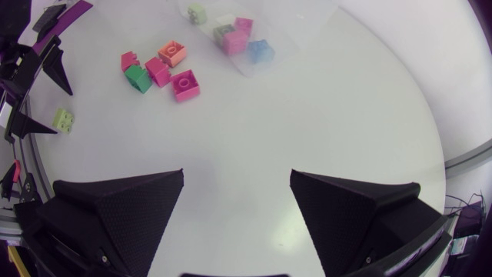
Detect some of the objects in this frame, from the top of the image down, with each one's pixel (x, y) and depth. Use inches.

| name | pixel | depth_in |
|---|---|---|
| light green toy brick | [197, 14] | 9.9 |
| pink toy brick | [244, 25] | 7.1 |
| light green toy brick | [219, 32] | 9.3 |
| pink toy brick | [235, 42] | 8.6 |
| pink toy brick | [173, 52] | 9.0 |
| pink toy brick | [129, 58] | 8.0 |
| pink toy brick | [159, 72] | 8.0 |
| green toy brick | [137, 77] | 7.6 |
| pink toy brick | [185, 85] | 8.7 |

